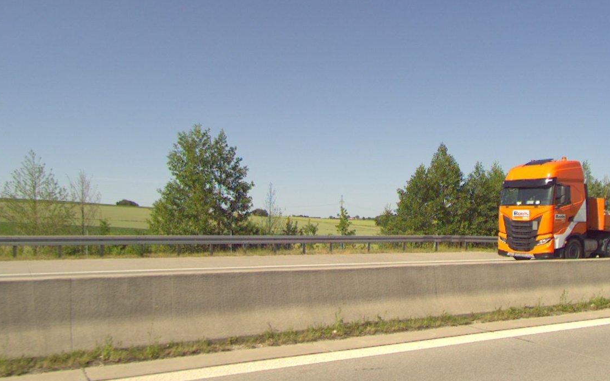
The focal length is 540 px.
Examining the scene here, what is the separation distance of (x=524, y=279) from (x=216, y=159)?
722 inches

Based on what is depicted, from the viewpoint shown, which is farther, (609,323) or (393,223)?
(393,223)

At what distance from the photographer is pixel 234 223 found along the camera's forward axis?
24423mm

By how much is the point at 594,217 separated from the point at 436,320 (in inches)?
620

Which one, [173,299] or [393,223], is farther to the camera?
[393,223]

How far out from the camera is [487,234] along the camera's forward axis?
28.1 meters

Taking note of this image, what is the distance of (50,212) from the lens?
22.5m

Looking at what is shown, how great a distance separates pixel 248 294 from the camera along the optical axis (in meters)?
6.67

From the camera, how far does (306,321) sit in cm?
681

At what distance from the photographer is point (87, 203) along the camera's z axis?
24.0 meters

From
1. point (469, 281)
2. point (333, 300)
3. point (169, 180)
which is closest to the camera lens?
point (333, 300)

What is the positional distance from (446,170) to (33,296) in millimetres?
28847

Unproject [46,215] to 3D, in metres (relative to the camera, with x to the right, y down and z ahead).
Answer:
(-9.95, 0.94, 21.29)

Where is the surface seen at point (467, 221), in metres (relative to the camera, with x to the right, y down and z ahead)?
(9.65, 1.73, 31.82)

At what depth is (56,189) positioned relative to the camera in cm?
2283

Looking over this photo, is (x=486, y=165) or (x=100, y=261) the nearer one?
(x=100, y=261)

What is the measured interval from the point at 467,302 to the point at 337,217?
2065 centimetres

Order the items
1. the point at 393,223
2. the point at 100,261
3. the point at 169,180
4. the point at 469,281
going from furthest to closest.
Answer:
the point at 393,223 → the point at 169,180 → the point at 100,261 → the point at 469,281

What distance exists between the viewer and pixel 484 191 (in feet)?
108

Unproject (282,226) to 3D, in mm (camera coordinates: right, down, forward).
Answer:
(-1135, 1750, 27851)

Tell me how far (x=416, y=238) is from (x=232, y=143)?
11.2 metres

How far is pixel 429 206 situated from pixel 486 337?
81.3 feet

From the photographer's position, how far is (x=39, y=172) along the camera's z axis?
22550 millimetres
